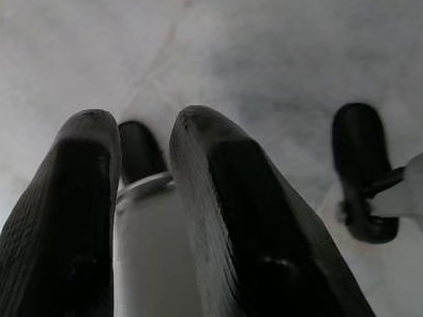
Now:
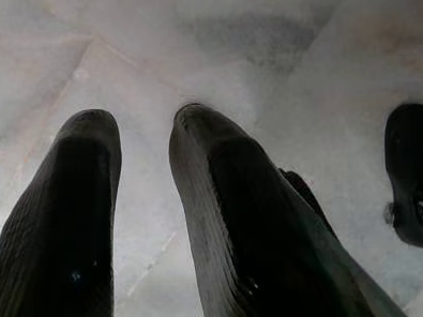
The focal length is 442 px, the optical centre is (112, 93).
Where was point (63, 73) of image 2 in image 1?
out of view
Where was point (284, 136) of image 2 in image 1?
out of view
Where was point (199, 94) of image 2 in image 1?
out of view
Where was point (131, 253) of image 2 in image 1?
hidden
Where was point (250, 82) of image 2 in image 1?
out of view
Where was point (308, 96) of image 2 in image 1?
out of view
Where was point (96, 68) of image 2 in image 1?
out of view
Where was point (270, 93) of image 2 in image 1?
out of view
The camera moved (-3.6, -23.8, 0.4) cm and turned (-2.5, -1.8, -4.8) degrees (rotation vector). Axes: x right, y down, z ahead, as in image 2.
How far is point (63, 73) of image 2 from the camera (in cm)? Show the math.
Match in image 1: out of view, so can't triangulate
Estimated depth ≈ 67.9 cm
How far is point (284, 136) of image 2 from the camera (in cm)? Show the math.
Match in image 1: out of view, so can't triangulate
Estimated depth ≈ 62.8 cm
